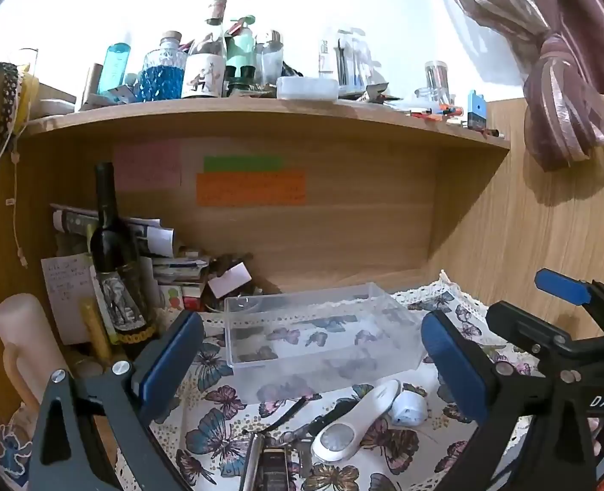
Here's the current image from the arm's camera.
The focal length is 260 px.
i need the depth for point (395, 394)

Roughly 0.272 m from the viewpoint.

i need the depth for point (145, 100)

Roughly 0.233 m from the viewpoint.

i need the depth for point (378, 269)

Roughly 0.587 m from the viewpoint.

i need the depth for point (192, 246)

Roughly 0.474 m from the viewpoint.

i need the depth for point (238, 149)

Roughly 0.446 m from the viewpoint.

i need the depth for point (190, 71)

Roughly 0.236 m from the viewpoint.

